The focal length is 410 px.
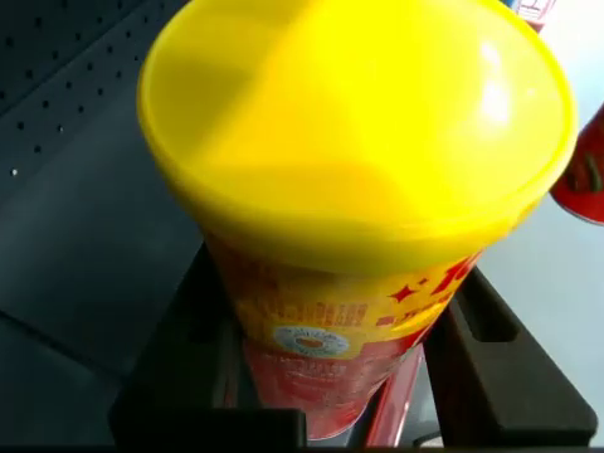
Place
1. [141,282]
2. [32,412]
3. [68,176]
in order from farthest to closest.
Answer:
[68,176] > [141,282] > [32,412]

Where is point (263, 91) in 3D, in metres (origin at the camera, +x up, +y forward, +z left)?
(0.018, 0.057, 0.005)

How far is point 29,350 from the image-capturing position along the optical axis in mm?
244

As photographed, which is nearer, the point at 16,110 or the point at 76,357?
the point at 76,357

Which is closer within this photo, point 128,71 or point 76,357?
point 76,357

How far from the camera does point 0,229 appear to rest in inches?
11.34

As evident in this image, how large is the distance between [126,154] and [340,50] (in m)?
0.31

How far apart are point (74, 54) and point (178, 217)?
0.509 ft

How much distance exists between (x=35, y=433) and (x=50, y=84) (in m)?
0.24

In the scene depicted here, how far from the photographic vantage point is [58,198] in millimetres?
306

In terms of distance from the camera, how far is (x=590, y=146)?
1.005ft

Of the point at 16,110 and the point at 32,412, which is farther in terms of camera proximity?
the point at 16,110

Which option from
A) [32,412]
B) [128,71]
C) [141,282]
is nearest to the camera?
[32,412]

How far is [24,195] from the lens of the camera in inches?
12.03

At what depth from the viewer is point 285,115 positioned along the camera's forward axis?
0.180 ft

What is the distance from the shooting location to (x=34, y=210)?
299mm

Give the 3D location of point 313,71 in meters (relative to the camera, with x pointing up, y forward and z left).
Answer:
(0.021, 0.057, -0.002)

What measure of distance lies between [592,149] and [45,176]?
16.28 inches

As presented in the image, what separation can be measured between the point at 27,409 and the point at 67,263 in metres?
0.09

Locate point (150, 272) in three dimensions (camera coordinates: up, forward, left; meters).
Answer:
(-0.031, 0.275, 0.103)

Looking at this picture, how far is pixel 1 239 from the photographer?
283mm

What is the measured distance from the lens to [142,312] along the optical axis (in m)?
0.26

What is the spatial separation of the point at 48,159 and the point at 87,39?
0.329 ft
